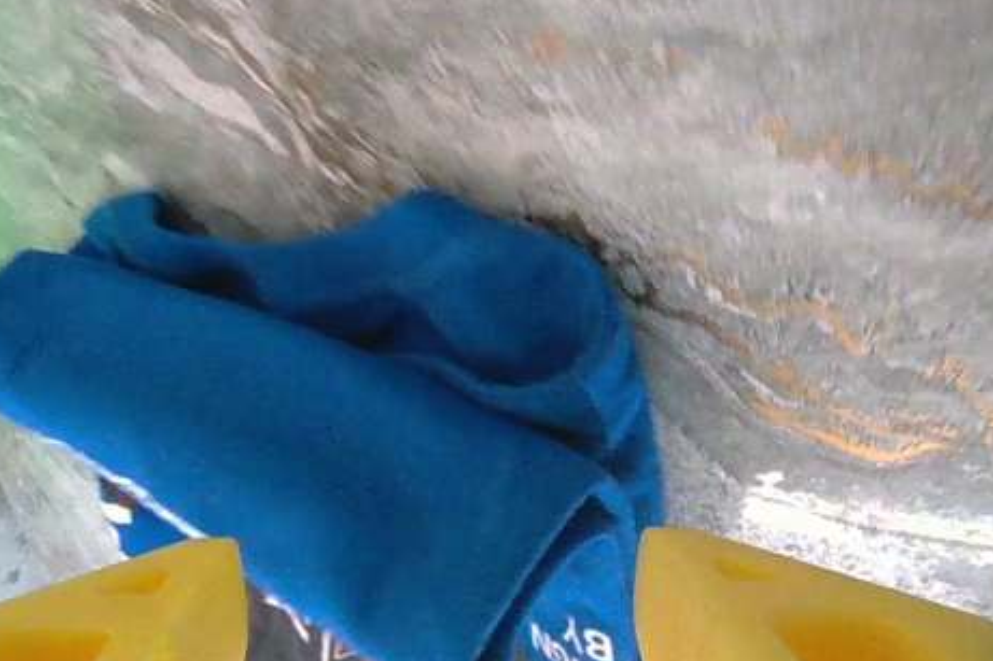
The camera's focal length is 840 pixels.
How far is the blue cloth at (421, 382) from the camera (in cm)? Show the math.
Real size ~ 9.0 cm
Endpoints: (270, 591), (532, 231)
Size in pixels = sqrt((532 - 270)**2 + (591 - 231)**2) = 445 px
Distance = focal length * real size / size in pixels = 840 * 9.0 / 445 = 17.0 cm
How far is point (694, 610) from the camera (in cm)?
7.5
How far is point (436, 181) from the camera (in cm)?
19.7
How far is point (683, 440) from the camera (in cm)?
17.4
